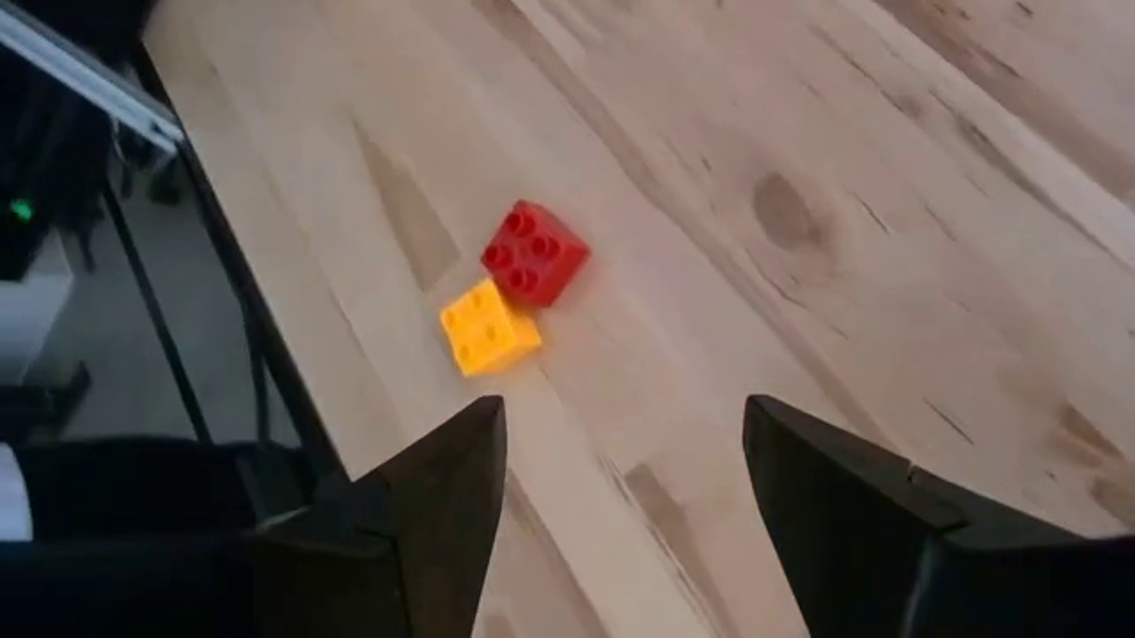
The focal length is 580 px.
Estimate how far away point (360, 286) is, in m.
0.309
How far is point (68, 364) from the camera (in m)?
2.385
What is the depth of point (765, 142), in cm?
20.5
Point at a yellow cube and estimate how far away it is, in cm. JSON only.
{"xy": [493, 335], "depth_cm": 23.7}
